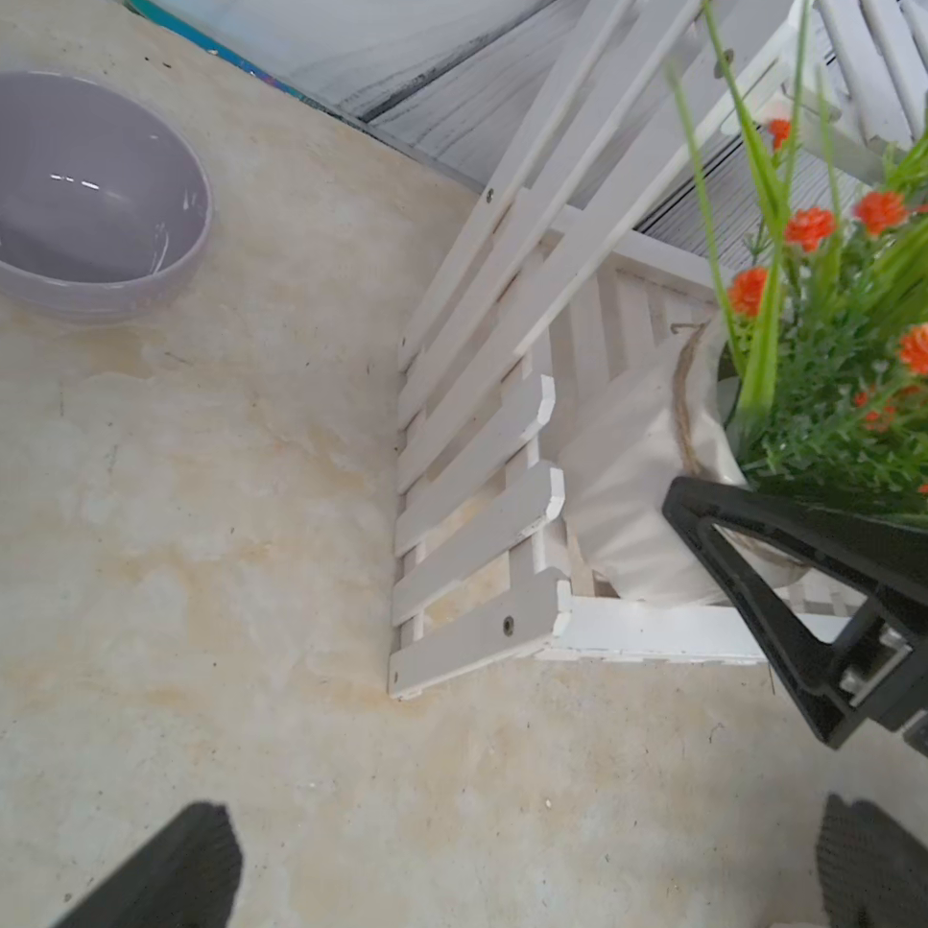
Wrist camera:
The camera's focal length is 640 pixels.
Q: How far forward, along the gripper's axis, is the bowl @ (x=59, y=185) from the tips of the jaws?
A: 28.9 centimetres
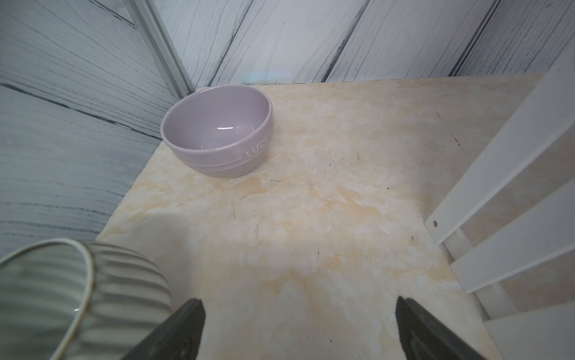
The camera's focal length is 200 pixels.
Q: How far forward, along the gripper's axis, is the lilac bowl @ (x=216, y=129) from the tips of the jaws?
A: 20.0 centimetres
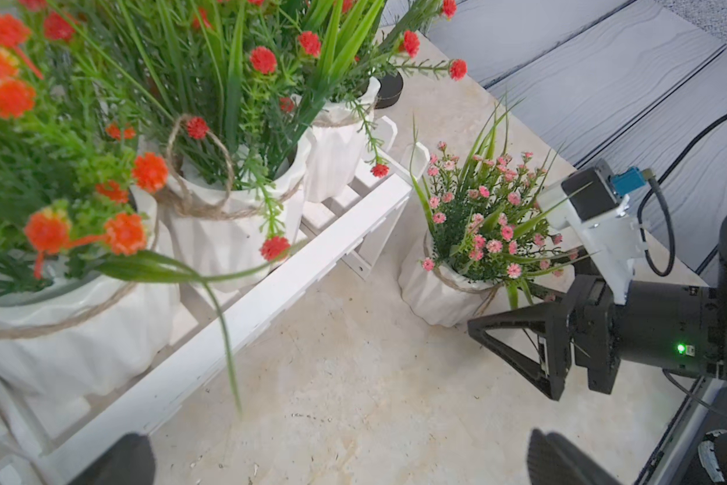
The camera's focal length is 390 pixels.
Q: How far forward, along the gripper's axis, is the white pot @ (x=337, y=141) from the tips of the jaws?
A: 17.7 centimetres
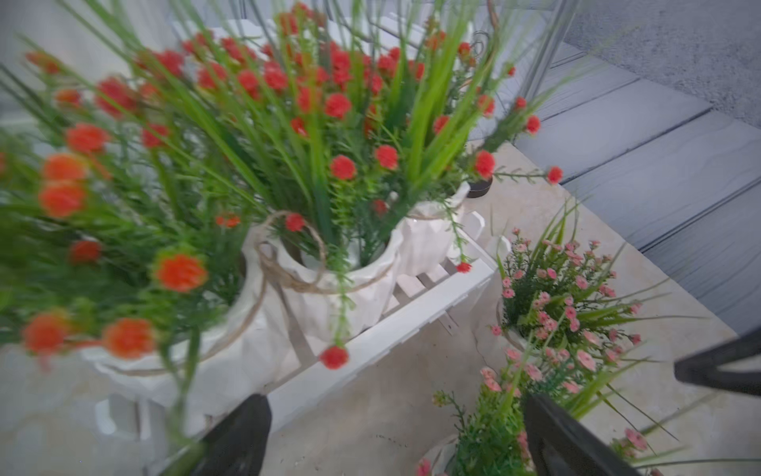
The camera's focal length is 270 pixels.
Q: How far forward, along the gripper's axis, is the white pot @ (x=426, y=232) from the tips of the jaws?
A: 13.2 centimetres
